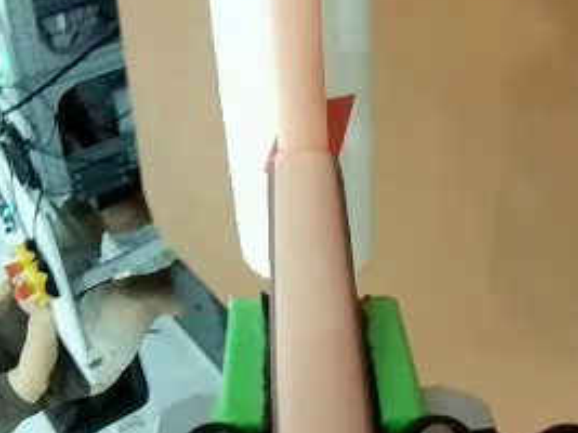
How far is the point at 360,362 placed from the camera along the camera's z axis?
13.7cm

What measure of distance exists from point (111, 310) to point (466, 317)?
207.7cm

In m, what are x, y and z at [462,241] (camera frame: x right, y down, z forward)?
(0.084, 0.013, 0.376)

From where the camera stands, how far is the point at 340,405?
5.05 inches

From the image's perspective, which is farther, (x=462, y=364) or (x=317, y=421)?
(x=462, y=364)

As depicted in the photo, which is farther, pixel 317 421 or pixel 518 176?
pixel 518 176

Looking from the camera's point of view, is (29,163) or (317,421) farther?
(29,163)

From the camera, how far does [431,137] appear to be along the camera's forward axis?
365 millimetres

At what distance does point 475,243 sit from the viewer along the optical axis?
0.37 metres

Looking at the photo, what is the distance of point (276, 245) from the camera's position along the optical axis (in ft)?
0.53

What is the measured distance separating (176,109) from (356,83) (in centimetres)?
43.9

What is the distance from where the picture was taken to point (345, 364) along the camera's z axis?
135 millimetres

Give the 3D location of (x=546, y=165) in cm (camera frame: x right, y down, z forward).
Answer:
(10.6, -2.0, 31.1)

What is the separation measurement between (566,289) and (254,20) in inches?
8.31

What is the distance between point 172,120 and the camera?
0.63m

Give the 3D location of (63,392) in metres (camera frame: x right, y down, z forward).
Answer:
(-0.728, 0.573, 2.431)

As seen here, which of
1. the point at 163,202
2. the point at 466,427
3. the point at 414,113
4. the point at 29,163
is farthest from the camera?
the point at 29,163

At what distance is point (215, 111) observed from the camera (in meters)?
0.56

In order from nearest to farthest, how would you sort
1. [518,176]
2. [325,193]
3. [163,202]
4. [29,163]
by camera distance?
[325,193]
[518,176]
[163,202]
[29,163]

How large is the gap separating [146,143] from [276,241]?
0.56 meters

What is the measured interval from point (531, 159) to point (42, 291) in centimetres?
172.0

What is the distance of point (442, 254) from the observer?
393 millimetres

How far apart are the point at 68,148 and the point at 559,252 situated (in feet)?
5.21
